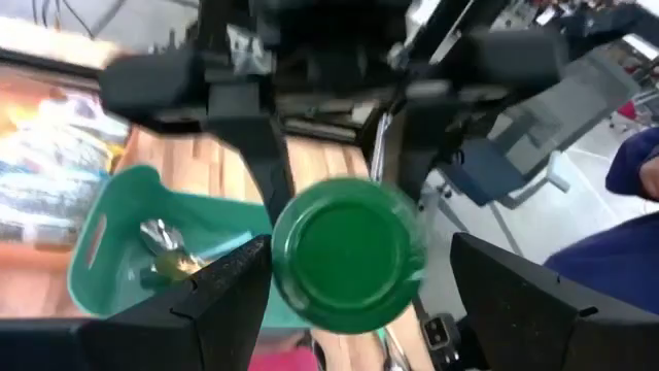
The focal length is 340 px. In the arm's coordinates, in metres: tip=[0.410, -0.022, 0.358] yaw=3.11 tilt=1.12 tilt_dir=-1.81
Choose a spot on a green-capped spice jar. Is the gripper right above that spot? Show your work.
Green-capped spice jar: pixel (348, 242)
Spot straight below the gripper: (363, 246)
Error right in the image ~ -0.012 m
Error up in the image ~ -0.009 m
Image right, in the arm's axes = (cos(yaw), sin(yaw)) = (cos(3.11), sin(3.11)) = (-1.000, 0.032)
Image up, in the arm's axes = (-sin(yaw), cos(yaw)) = (-0.032, -1.000)
Move = error right * image right + error up * image up = -0.012 * (-1.000, 0.032) + (-0.009) * (-0.032, -1.000) = (0.012, 0.009) m
Goal = tip + move = (0.410, -0.022) + (0.012, 0.009) = (0.422, -0.013) m
Length of the move = sqrt(0.012**2 + 0.009**2) = 0.015 m
Lined up (within 0.02 m)? 0.015 < 0.02, so yes
